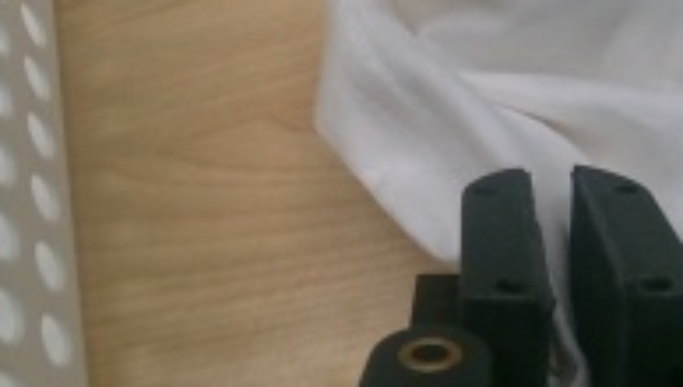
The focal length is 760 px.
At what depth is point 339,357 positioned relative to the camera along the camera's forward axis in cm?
14.1

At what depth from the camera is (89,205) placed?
167 millimetres

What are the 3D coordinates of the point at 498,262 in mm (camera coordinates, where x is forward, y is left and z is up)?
(82, -17, -8)

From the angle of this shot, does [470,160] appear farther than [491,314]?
Yes

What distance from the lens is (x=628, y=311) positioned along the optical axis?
0.072m

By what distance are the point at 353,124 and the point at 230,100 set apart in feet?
0.112

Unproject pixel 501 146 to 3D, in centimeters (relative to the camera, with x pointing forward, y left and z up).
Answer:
(13.2, -2.9, 0.8)

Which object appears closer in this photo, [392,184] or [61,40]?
[392,184]

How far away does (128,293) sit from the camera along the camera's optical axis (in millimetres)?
157

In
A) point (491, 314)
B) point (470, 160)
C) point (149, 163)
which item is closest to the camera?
point (491, 314)

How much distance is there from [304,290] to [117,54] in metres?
0.074

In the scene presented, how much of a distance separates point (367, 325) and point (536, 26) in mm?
67

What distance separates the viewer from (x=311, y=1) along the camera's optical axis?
17.6 centimetres

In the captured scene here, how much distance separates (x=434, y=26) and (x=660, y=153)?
0.056 m

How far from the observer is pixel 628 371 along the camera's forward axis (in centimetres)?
7.3

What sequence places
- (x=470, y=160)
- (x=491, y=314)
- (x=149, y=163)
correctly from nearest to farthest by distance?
1. (x=491, y=314)
2. (x=470, y=160)
3. (x=149, y=163)

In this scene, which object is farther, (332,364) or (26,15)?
(26,15)

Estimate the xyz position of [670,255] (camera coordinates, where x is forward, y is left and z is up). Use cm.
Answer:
(7.8, -3.6, -0.7)

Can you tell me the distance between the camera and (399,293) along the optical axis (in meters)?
0.142

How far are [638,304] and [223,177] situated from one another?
106mm

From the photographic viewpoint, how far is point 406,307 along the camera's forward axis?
141 mm

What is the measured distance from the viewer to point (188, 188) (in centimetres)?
16.3

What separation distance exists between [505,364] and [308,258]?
0.258 feet
